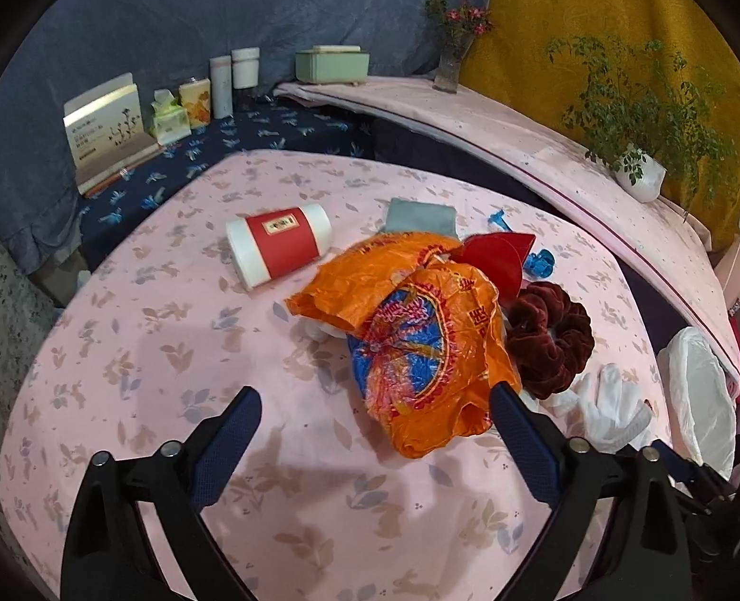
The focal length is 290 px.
**Question:** The spot at (594,207) is how far from the camera?
**Answer:** Approximately 14.1in

**Question:** please estimate depth for the spot at (272,298)
**Answer:** Approximately 8.9in

**Question:** How far does the camera sit from the spot at (481,307)?
**Answer:** Approximately 6.1in

**Question:** Depth to the spot at (487,71), please.
**Answer:** Approximately 32.4in

**Question:** How far is the spot at (597,222) from me, looking through this camera?
**Answer:** Approximately 14.1in

**Question:** What's the depth to the spot at (566,87)?
**Answer:** Approximately 25.4in

**Question:** Depth of the spot at (225,116) from the viewer?
**Answer:** Approximately 24.8in

**Question:** need distance the spot at (594,207) to the spot at (566,87)
**Answer:** Approximately 29.1in

